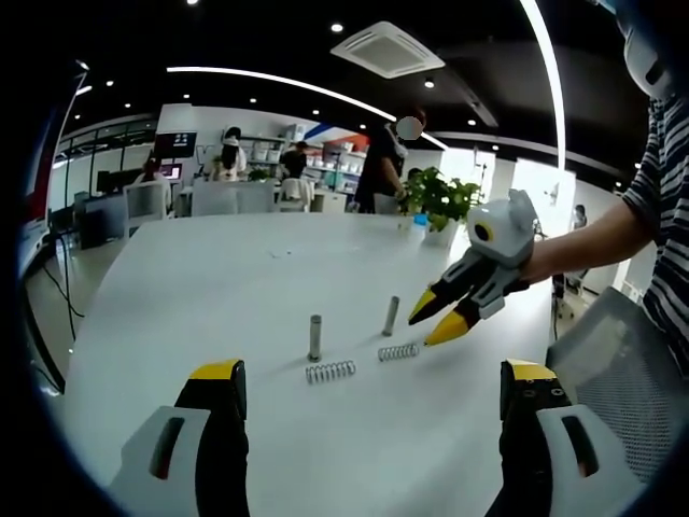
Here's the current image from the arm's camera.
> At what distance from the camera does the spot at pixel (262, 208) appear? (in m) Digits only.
1.101
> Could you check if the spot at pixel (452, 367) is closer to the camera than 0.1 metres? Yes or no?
no
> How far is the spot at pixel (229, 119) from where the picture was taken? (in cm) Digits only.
338.1
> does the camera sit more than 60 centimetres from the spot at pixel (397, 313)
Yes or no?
no
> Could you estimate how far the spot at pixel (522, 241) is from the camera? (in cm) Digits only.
20.2
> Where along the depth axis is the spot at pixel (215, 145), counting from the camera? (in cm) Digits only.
347.5
